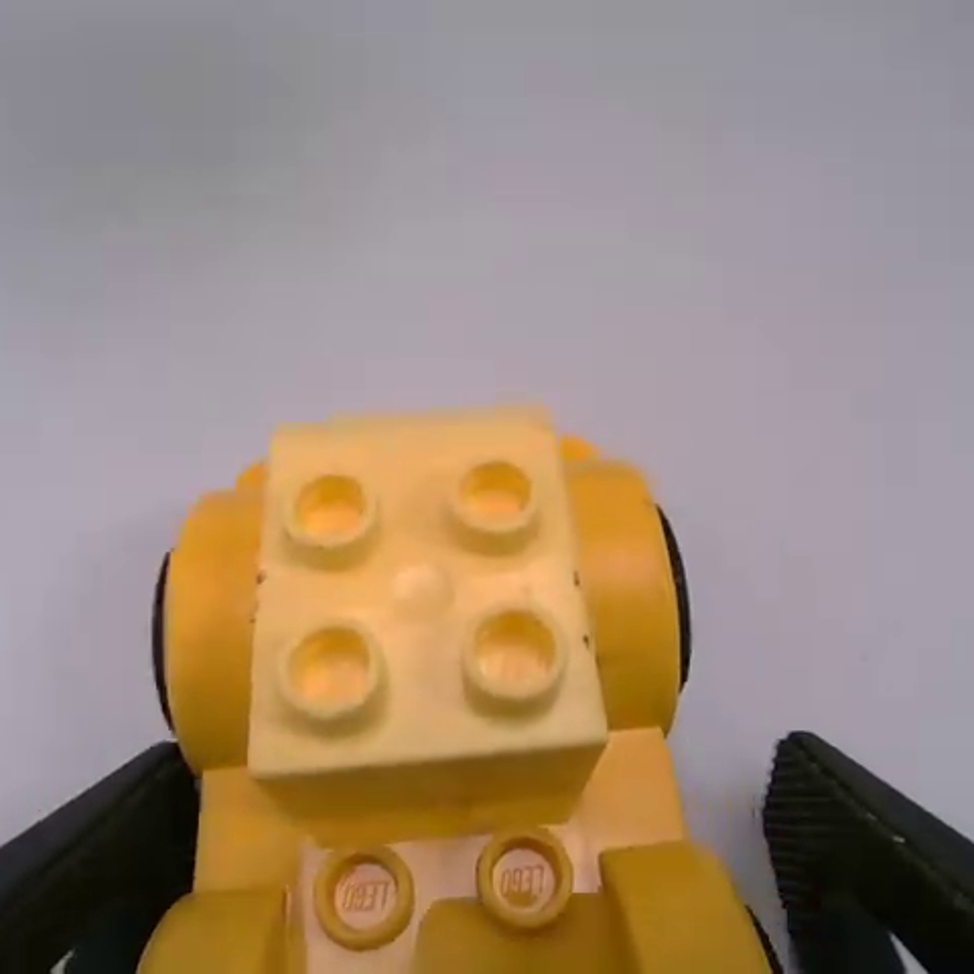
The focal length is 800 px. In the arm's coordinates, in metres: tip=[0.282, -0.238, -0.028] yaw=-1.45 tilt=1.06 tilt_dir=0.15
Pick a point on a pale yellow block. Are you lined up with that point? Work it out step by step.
Pale yellow block: at (416, 589)
Going straight down, the gripper lands at: (484, 782)
Offset right in the picture ≈ -0.004 m
Offset up in the picture ≈ 0.010 m
Picture right, in the arm's axes = (cos(yaw), sin(yaw)) = (cos(-1.45), sin(-1.45)) = (0.121, -0.993)
Picture up, in the arm's axes = (-sin(yaw), cos(yaw)) = (0.993, 0.121)
Move = offset right * picture right + offset up * picture up = -0.004 * (0.121, -0.993) + 0.010 * (0.993, 0.121) = (0.009, 0.005) m
Goal = tip + move = (0.282, -0.238) + (0.009, 0.005) = (0.291, -0.233) m
Distance to move = sqrt(0.009^2 + 0.005^2) = 0.010 m
Lined up (within 0.02 m)? 0.010 < 0.02, so yes
